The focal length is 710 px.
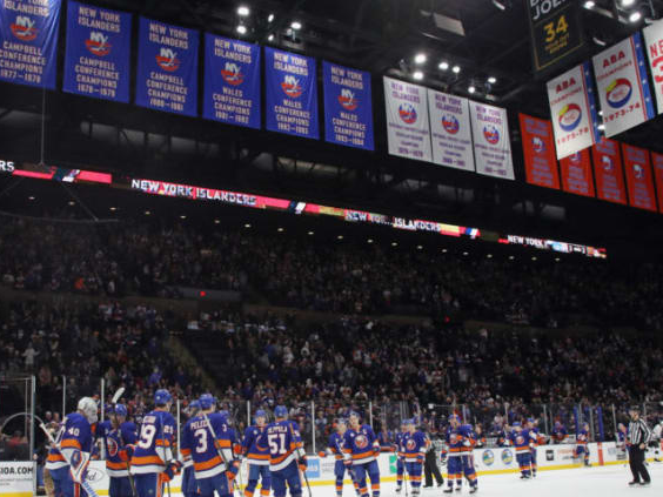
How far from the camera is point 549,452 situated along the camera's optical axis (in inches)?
915

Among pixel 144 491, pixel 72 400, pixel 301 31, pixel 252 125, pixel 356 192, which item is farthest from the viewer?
pixel 356 192

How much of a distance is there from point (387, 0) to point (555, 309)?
72.0 feet

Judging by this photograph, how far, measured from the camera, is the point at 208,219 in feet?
93.8

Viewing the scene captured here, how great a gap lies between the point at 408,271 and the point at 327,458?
677 inches

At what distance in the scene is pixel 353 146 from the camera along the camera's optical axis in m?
20.6

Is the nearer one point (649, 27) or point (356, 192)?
point (649, 27)

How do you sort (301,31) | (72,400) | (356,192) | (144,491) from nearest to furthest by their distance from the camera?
1. (144,491)
2. (72,400)
3. (301,31)
4. (356,192)

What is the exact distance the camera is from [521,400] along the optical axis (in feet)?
98.1

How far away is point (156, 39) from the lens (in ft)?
61.1

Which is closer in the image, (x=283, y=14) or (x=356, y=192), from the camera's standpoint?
(x=283, y=14)

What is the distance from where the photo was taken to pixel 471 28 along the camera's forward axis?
23.5 m

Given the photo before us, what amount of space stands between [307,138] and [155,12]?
22.1 ft

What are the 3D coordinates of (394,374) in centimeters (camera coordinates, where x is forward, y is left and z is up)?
(2754, -243, -487)

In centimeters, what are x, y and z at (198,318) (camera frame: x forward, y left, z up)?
(2694, 511, -270)

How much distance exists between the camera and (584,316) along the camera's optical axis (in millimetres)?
38967

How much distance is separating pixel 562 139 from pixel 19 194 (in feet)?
60.5

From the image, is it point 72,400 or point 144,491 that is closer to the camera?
point 144,491

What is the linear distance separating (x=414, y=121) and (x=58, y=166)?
11.1 m

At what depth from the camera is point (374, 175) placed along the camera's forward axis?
32.0 meters

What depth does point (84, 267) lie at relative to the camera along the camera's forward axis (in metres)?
25.0

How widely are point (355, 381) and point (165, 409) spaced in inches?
689

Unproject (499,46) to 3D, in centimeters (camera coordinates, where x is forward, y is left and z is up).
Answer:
(2515, -589, 711)
